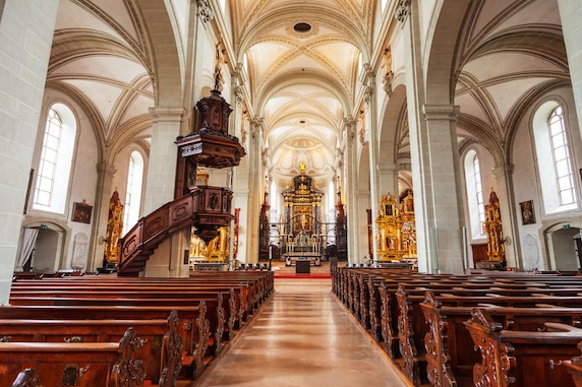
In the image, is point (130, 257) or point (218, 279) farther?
point (130, 257)

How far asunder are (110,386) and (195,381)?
4.42 ft

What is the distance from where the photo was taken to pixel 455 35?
7.38 m

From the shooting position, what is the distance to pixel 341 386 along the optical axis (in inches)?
107

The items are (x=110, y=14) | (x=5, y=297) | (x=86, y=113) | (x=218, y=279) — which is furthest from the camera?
(x=86, y=113)

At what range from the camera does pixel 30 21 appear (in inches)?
122

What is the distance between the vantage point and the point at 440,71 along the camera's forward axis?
7786 mm

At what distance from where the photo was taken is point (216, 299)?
11.4 ft

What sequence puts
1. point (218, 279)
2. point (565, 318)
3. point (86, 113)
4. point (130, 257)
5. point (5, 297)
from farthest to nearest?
point (86, 113)
point (130, 257)
point (218, 279)
point (5, 297)
point (565, 318)

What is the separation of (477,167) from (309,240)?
41.2 ft

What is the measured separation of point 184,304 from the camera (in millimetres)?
2954

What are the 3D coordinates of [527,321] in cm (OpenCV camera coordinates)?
(163, 88, 217)

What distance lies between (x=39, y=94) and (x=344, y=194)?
858 inches

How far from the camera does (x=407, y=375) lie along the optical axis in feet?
9.15

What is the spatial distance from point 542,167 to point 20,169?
16015mm

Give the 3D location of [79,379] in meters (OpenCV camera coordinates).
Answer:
(-1.03, 0.91, 1.59)

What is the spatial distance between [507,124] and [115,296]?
16138 mm

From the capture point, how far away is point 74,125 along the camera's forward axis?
13684 millimetres

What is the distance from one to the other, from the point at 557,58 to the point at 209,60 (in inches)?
443

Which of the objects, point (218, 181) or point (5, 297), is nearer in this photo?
point (5, 297)

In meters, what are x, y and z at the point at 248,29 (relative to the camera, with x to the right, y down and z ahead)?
(-1.79, -6.96, 14.07)

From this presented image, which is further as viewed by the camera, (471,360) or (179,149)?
(179,149)

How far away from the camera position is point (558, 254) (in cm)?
1236
